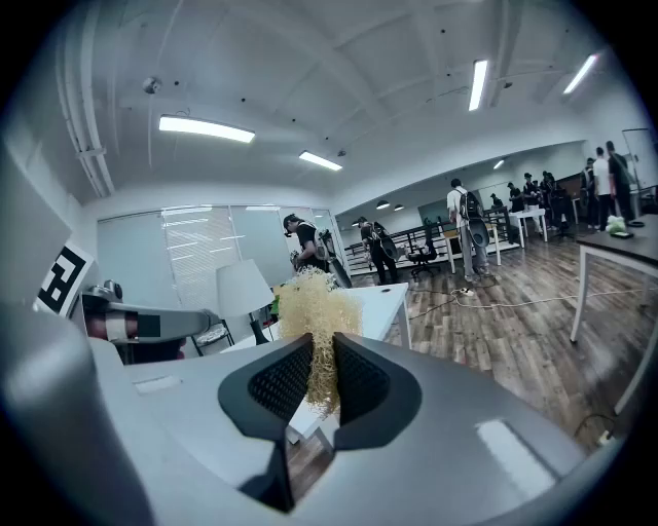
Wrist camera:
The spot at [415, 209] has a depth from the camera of 400.7 centimetres.
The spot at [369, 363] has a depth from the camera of 6.6 centimetres.
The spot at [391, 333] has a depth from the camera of 154.4 centimetres.
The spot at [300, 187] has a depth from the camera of 386.3 centimetres.
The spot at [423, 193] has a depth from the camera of 376.5 centimetres.
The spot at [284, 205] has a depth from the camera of 334.8 centimetres.
